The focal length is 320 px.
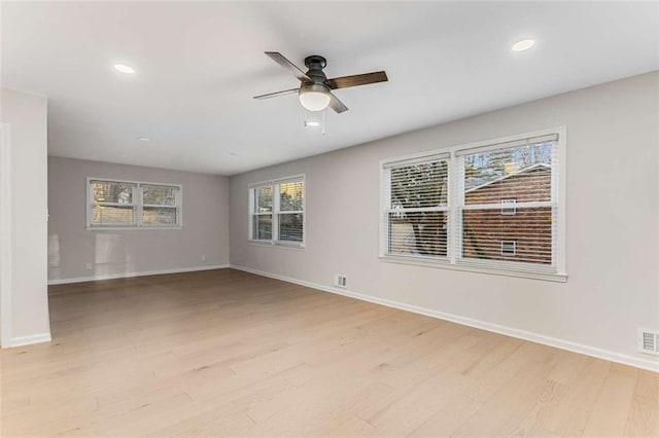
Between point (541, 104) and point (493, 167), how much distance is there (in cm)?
74

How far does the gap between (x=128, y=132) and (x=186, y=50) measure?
2696 millimetres

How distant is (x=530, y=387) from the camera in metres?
2.33

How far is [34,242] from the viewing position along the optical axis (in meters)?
3.11

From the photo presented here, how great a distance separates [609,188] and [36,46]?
4.65 m

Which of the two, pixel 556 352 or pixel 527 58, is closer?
pixel 527 58

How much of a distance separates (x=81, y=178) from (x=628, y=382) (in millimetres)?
8348

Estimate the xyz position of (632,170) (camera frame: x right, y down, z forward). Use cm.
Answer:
(255, -41, 270)

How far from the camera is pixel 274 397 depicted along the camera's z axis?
2172mm

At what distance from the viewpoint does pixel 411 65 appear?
8.32 ft

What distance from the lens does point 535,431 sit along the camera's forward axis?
6.06 feet

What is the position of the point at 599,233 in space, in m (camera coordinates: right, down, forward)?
(2.40, 0.13, 2.86)

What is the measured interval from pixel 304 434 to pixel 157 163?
643 centimetres

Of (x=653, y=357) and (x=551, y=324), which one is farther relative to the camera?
(x=551, y=324)

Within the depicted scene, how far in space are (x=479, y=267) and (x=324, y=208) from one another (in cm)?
275

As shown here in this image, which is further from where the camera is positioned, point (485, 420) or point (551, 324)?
point (551, 324)

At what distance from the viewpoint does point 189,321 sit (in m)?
3.83

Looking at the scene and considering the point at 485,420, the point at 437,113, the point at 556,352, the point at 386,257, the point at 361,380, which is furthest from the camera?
the point at 386,257

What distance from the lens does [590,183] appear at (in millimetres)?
2910

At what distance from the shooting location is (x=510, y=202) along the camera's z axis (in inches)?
135

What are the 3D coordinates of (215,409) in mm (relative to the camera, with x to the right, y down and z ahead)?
(-715, 1200, 2020)

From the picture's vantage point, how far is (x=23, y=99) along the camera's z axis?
305 centimetres

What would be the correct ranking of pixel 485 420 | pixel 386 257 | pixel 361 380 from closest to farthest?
1. pixel 485 420
2. pixel 361 380
3. pixel 386 257
